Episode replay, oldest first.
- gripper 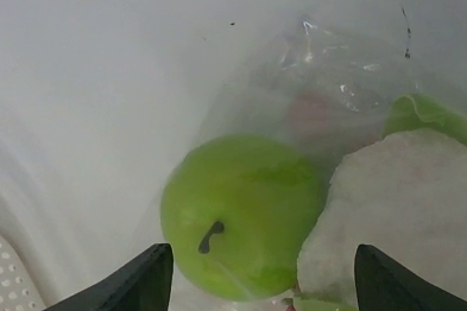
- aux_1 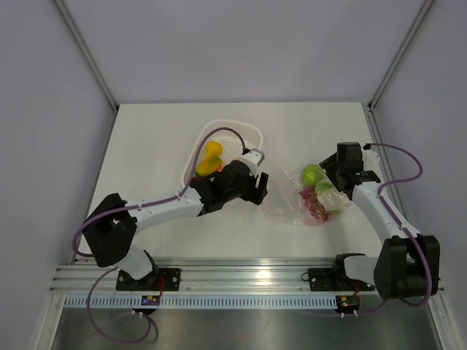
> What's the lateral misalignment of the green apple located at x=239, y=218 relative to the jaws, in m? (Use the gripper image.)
For the green apple located at x=239, y=218: 0.010 m to the left.
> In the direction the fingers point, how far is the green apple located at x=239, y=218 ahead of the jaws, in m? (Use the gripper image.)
I'd say 0.039 m.
